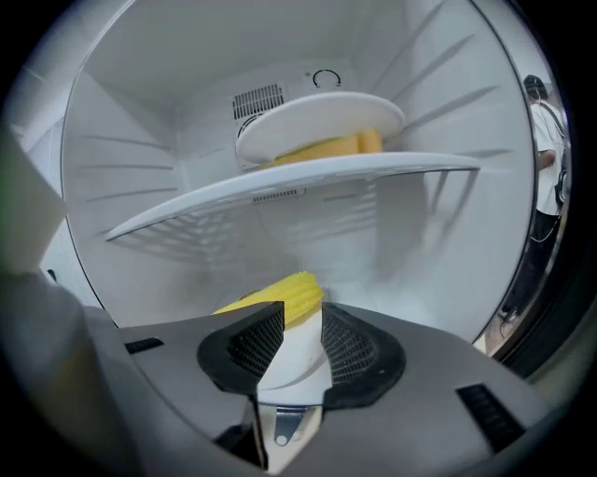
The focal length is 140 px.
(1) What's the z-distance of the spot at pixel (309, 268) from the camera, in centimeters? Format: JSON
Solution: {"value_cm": 25.6}
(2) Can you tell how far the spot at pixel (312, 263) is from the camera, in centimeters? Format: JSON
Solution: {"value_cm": 25.3}
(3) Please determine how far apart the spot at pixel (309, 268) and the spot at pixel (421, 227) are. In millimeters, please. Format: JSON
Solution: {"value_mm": 187}
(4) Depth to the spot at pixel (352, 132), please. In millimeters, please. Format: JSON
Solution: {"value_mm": 72}
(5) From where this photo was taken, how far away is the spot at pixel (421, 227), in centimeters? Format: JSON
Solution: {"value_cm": 12.2}
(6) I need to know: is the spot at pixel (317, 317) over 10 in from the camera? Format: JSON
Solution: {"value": false}
